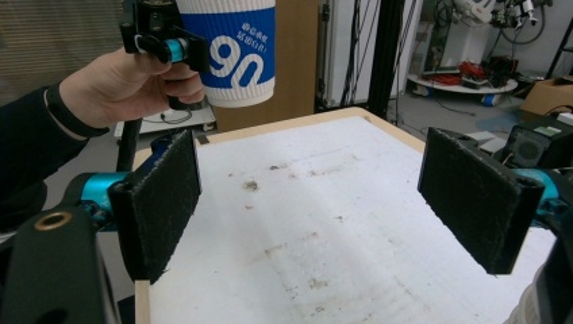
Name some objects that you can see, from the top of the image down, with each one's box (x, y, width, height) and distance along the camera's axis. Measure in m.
- black electronic device: [422, 66, 39, 11]; 2.995 m
- cardboard box: [520, 77, 53, 38]; 2.119 m
- black wristband: [46, 82, 63, 56]; 0.289 m
- black electronic device: [500, 116, 73, 53]; 1.299 m

